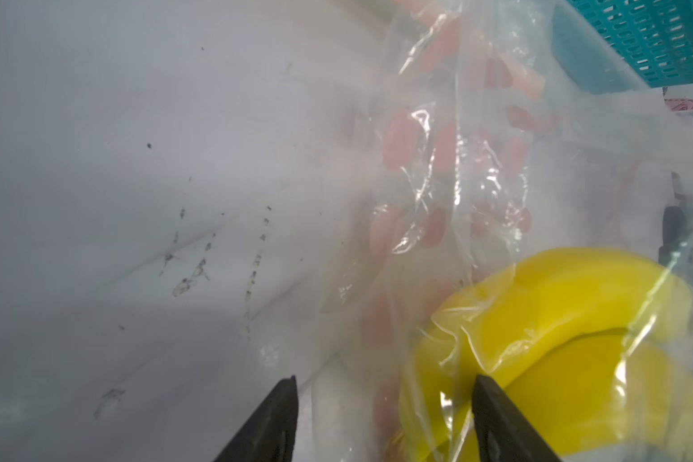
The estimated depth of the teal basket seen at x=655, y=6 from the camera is 206 millimetres.
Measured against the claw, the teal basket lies right.
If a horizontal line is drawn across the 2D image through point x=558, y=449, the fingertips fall above it.
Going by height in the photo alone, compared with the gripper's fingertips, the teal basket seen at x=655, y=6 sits higher.
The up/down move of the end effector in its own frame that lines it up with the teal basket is 119 millimetres up.
